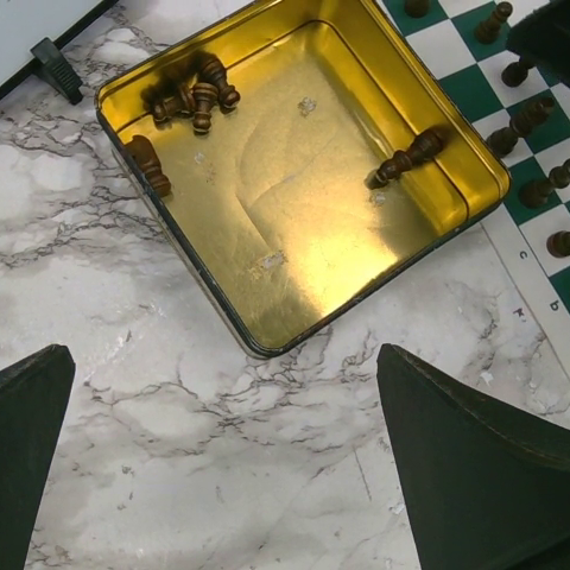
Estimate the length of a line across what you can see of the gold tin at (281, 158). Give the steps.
True size ≈ 17.4 cm
Edge pixels: (169, 236), (421, 62)
Size in the image = sqrt((421 - 169)^2 + (236 - 62)^2) = 306 px
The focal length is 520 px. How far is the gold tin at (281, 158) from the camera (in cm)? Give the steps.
Distance from the camera = focal length * true size / size in the image = 520 * 17.4 / 306 = 29.6 cm
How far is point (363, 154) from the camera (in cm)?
33.0
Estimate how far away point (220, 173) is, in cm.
32.2
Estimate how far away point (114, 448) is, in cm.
29.2
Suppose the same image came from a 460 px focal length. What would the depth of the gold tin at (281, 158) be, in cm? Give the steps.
Distance from the camera = focal length * true size / size in the image = 460 * 17.4 / 306 = 26.2 cm
